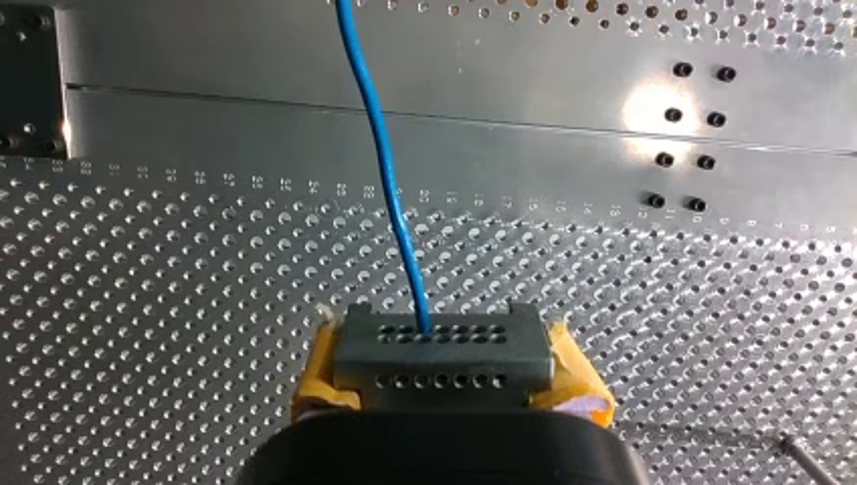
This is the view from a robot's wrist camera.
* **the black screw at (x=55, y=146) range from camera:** 42.0 cm.
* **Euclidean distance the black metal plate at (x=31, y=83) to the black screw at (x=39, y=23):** 4.1 cm.
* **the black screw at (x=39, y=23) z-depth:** 39.8 cm.
